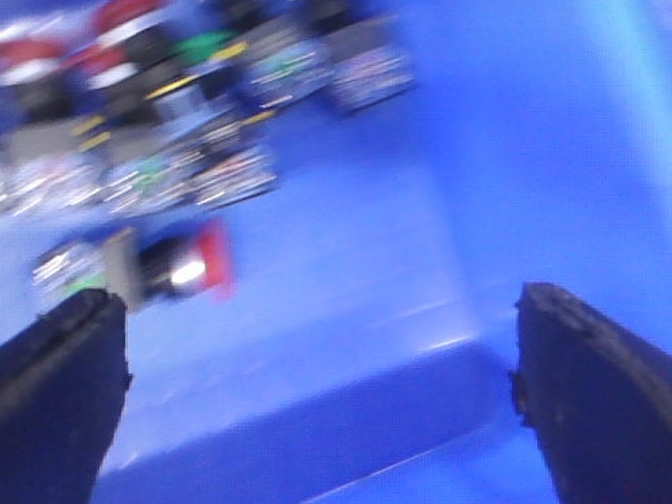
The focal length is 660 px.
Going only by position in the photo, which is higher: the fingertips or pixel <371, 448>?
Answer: the fingertips
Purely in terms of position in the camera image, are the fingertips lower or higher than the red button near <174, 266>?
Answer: lower
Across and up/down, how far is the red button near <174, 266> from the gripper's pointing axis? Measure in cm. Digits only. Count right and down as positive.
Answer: (-5.9, 6.4)
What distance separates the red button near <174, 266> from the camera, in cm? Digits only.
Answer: 28.9
